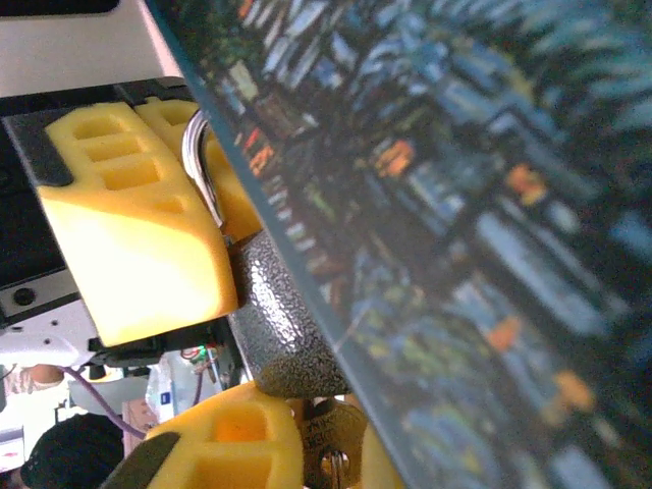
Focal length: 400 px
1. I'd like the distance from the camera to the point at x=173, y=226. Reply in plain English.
From where the picture was taken, the point at x=173, y=226 is about 6.8 cm away.
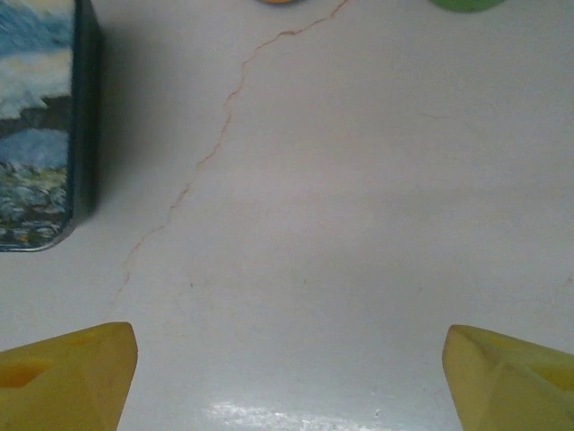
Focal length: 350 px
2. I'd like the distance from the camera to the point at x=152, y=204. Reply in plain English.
From where the picture was taken, the point at x=152, y=204 is about 19.8 cm away.
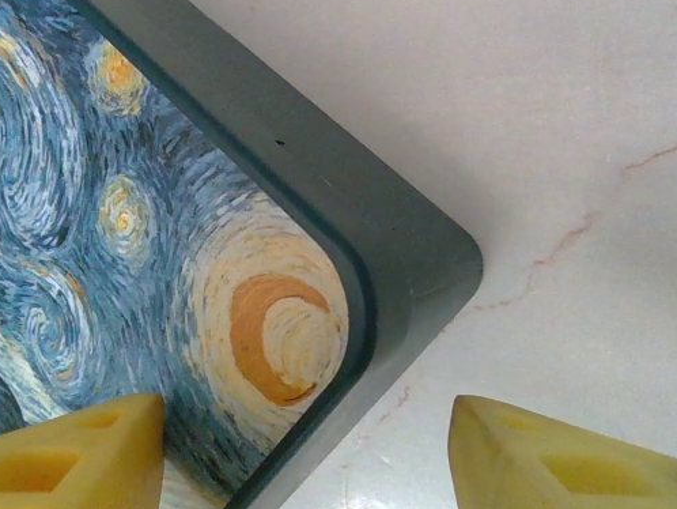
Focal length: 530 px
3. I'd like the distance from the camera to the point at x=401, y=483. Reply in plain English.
From where the picture was taken, the point at x=401, y=483 is about 15.4 cm away.
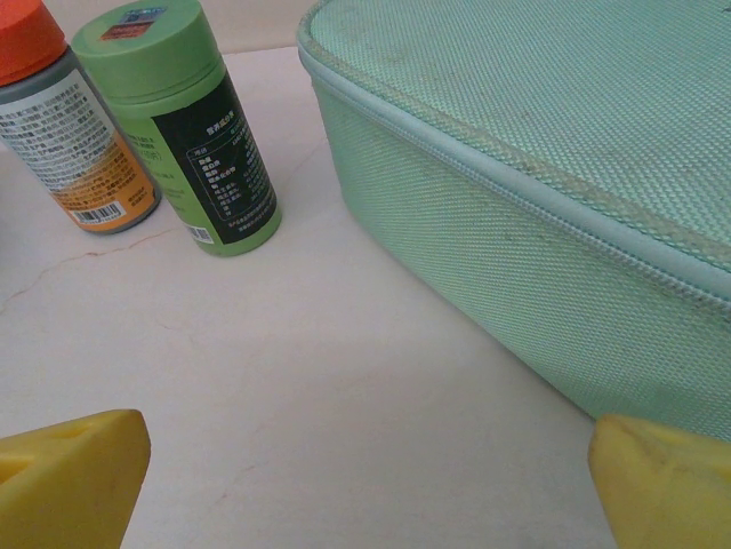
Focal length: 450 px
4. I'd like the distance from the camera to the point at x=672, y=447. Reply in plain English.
From where the picture was taken, the point at x=672, y=447 is about 7.5 cm away.
